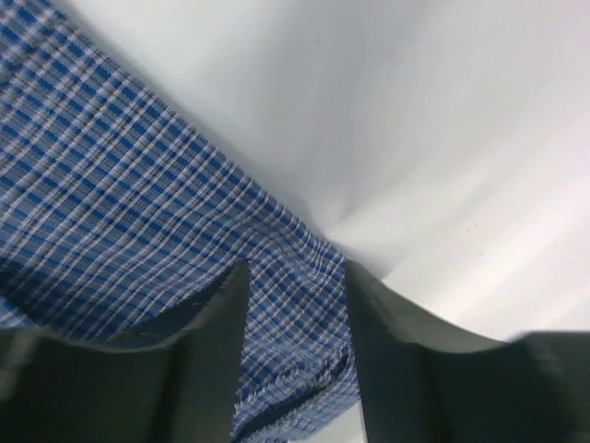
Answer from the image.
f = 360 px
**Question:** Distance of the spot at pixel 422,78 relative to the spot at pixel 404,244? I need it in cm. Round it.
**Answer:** around 9 centimeters

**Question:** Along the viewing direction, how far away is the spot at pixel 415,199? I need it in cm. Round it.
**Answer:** around 19 centimeters

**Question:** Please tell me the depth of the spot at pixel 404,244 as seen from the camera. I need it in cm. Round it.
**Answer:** around 20 centimeters

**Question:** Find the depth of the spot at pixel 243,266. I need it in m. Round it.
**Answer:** around 0.14 meters

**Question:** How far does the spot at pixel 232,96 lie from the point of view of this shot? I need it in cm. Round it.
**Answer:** around 15 centimeters

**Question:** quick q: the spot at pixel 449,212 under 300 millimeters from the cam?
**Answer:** yes

